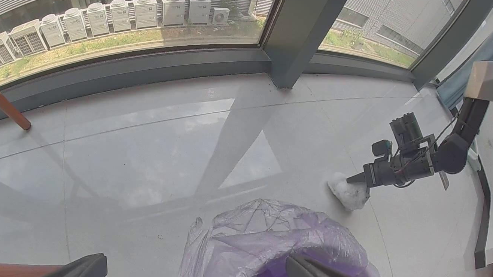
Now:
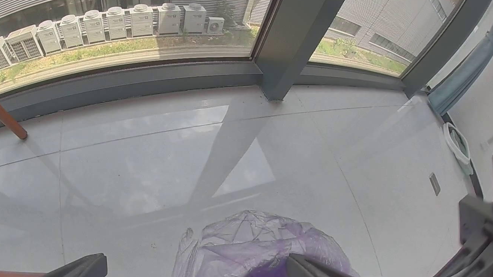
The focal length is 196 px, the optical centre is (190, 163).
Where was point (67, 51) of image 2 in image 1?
[71, 44]
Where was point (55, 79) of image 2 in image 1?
[58, 68]
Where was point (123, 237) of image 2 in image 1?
[129, 228]
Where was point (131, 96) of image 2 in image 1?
[136, 84]
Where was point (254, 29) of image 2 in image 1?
[260, 20]
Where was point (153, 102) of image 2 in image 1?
[159, 89]
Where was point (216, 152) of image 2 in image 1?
[225, 140]
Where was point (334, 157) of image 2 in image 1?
[344, 147]
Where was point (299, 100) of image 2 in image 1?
[308, 89]
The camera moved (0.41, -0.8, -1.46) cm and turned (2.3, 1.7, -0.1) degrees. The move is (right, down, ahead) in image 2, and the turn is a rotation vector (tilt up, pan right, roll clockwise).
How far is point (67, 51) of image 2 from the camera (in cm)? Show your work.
Same point in image 1: (71, 44)
Lens distortion: too large to triangulate
Estimated depth ≈ 42.8 cm
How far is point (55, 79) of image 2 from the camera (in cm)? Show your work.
Same point in image 1: (58, 68)
Lens distortion: too large to triangulate
Estimated depth ≈ 47.8 cm
